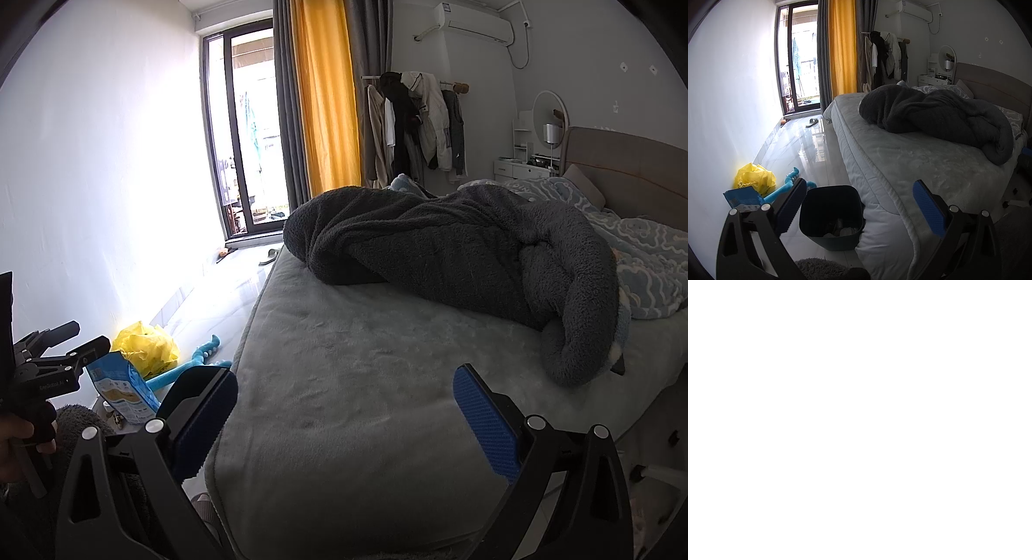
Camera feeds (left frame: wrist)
Operator: What's the length of the vector from the crumpled yellow plastic bag located at (145, 348) to the spot at (522, 291)?
Robot: I get 130.8 centimetres.
Operator: Relative to the camera, is the spot at (564, 339) farther off than the crumpled yellow plastic bag located at (145, 348)? True or false?
Robot: false
Operator: Compare the depth of the spot at (386, 338) and the dark fleece blanket located at (455, 254). Which is farther?
Robot: The dark fleece blanket located at (455, 254).
Operator: For this image, determine the depth of the spot at (231, 145).
Robot: It's about 216.2 centimetres away.
Operator: What's the z-distance of the spot at (522, 291) from the camera?
Robot: It's roughly 39.4 centimetres from the lens.
Operator: the depth at the spot at (482, 319)?
Robot: Depth: 42.2 centimetres.
Operator: Need to know if the spot at (457, 349) is further from the camera than the spot at (274, 338). True or false?
Robot: false
